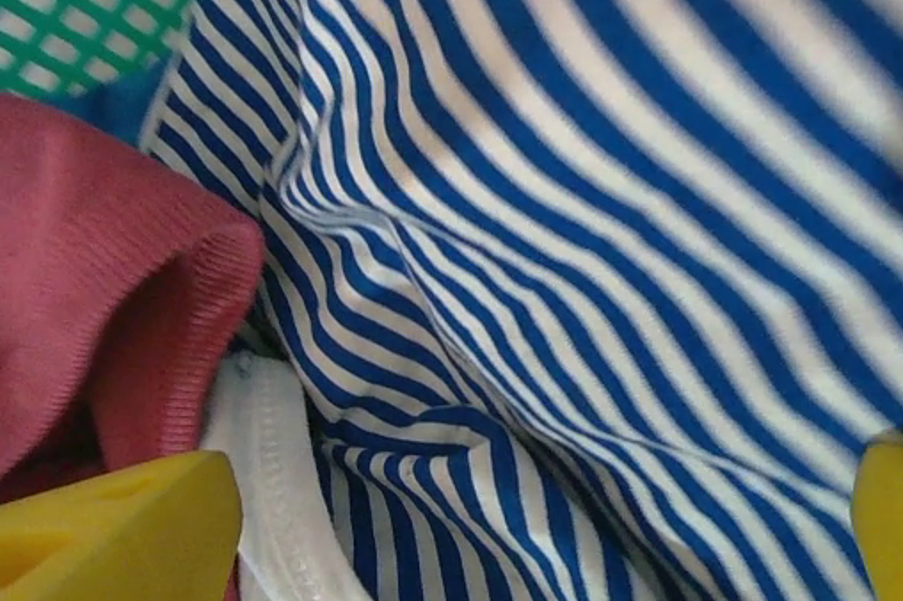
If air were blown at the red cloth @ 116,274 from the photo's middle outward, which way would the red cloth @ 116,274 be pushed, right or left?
Left
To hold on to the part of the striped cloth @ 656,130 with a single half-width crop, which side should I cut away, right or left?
Left
